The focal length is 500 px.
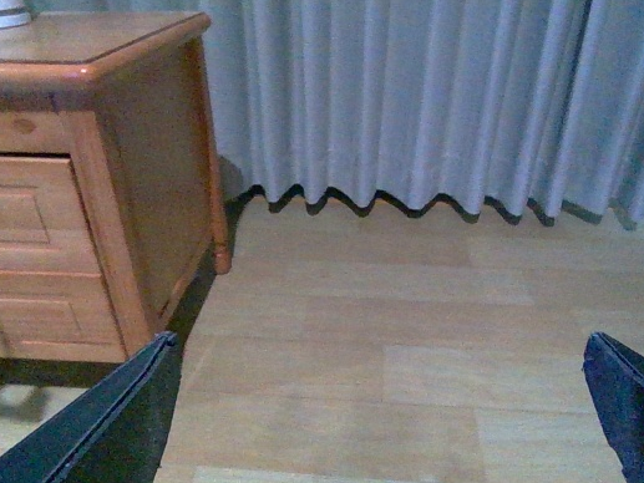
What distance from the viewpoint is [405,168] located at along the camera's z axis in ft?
3.86

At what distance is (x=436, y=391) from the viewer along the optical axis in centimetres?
77.1

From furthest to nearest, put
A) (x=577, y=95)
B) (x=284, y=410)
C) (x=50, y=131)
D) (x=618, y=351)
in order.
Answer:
(x=577, y=95)
(x=284, y=410)
(x=50, y=131)
(x=618, y=351)

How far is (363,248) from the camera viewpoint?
113.3 centimetres

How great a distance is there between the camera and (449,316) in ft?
3.02

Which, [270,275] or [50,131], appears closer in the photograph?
[50,131]

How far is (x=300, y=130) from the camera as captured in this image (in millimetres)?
1143

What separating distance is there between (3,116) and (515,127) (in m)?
0.96

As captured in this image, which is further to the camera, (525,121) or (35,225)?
(525,121)

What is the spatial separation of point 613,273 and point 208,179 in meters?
0.85

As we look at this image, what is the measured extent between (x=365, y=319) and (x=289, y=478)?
1.124ft

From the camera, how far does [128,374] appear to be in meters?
0.09

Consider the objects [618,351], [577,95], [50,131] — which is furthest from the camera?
[577,95]

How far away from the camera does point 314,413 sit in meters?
0.74

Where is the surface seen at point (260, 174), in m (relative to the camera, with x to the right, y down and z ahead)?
(-0.148, -0.162, 1.216)

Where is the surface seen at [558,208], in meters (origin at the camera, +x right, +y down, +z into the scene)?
(0.558, -0.078, 1.147)

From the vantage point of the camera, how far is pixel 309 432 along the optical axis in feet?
2.34

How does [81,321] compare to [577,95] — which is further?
[577,95]

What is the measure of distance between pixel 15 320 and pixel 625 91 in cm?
115.5

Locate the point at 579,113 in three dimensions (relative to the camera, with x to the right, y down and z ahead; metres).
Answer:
(0.535, -0.265, 1.004)

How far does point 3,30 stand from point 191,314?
1.756 feet

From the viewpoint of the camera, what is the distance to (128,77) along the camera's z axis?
21.75 inches

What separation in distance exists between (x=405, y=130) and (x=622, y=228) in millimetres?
585
